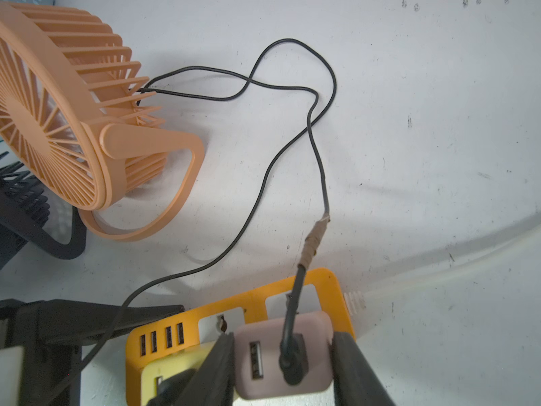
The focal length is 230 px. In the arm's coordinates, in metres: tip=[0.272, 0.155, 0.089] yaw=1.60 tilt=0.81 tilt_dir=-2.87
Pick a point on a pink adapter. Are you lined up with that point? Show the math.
Pink adapter: pixel (314, 351)
Where the gripper would land, going straight down: (277, 342)
Gap right in the picture ≈ 0.015 m
Gap up in the picture ≈ 0.001 m
Picture right, in the arm's axes = (cos(yaw), sin(yaw)) = (cos(1.60), sin(1.60)) = (-0.029, 1.000)
Picture up, in the arm's axes = (-sin(yaw), cos(yaw)) = (-1.000, -0.029)
Move = gap right · picture right + gap up · picture up = 0.015 · (-0.029, 1.000) + 0.001 · (-1.000, -0.029) = (-0.001, 0.015) m
Goal = tip + move = (0.272, 0.155) + (-0.001, 0.015) = (0.271, 0.170) m
Distance to move = √((-0.001)² + 0.015²) = 0.015 m
Lined up (within 0.02 m)? 0.015 < 0.02, so yes
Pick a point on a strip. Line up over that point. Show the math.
Strip: pixel (255, 299)
Where the gripper would land, going straight down: (277, 342)
Gap right in the picture ≈ -0.027 m
Gap up in the picture ≈ 0.014 m
Picture right, in the arm's axes = (cos(yaw), sin(yaw)) = (cos(1.60), sin(1.60)) = (-0.029, 1.000)
Picture up, in the arm's axes = (-sin(yaw), cos(yaw)) = (-1.000, -0.029)
Move = gap right · picture right + gap up · picture up = -0.027 · (-0.029, 1.000) + 0.014 · (-1.000, -0.029) = (-0.013, -0.027) m
Goal = tip + move = (0.272, 0.155) + (-0.013, -0.027) = (0.259, 0.128) m
Distance to move = √((-0.013)² + (-0.027)²) = 0.030 m
Lined up to begin with (within 0.02 m)? 0.030 ≥ 0.02, so no
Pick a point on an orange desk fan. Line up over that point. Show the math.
Orange desk fan: pixel (34, 106)
Where the gripper would land, going straight down: (277, 342)
Gap right in the picture ≈ -0.147 m
Gap up in the picture ≈ 0.118 m
Picture right, in the arm's axes = (cos(yaw), sin(yaw)) = (cos(1.60), sin(1.60)) = (-0.029, 1.000)
Picture up, in the arm's axes = (-sin(yaw), cos(yaw)) = (-1.000, -0.029)
Move = gap right · picture right + gap up · picture up = -0.147 · (-0.029, 1.000) + 0.118 · (-1.000, -0.029) = (-0.114, -0.150) m
Goal = tip + move = (0.272, 0.155) + (-0.114, -0.150) = (0.158, 0.005) m
Distance to move = √((-0.114)² + (-0.150)²) = 0.188 m
Lined up to begin with (within 0.02 m)? 0.188 ≥ 0.02, so no
